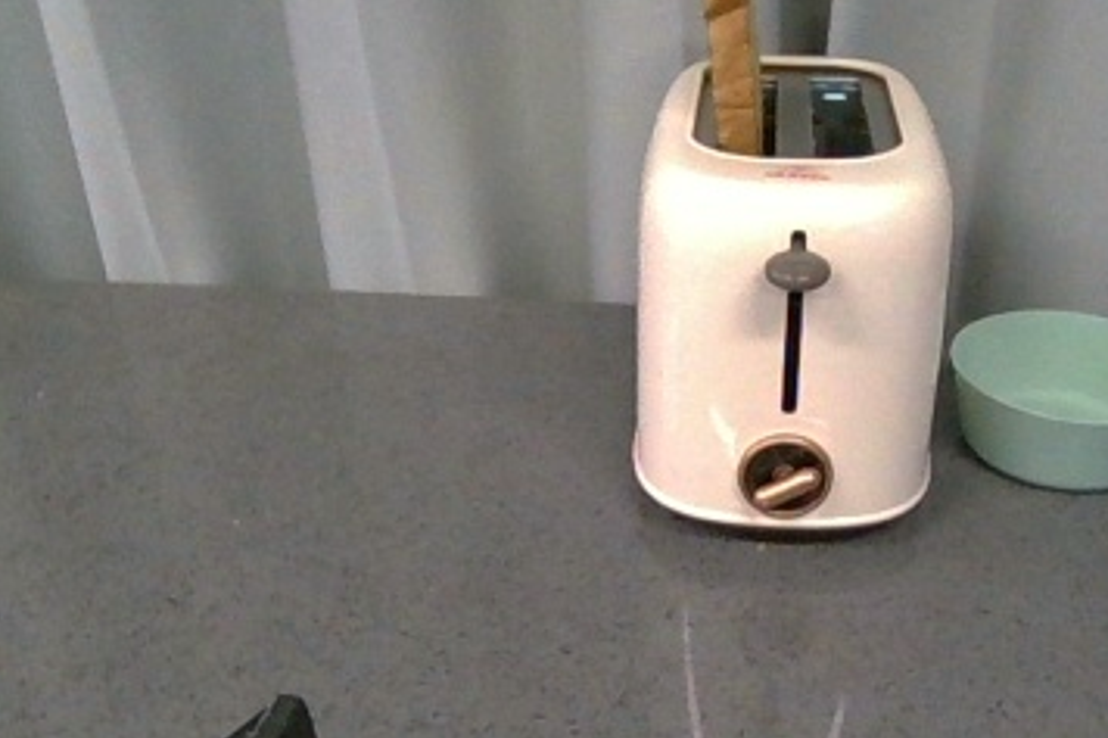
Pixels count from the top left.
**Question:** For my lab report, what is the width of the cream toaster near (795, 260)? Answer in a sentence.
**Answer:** The span of the cream toaster near (795, 260) from edge to edge is 124 mm.

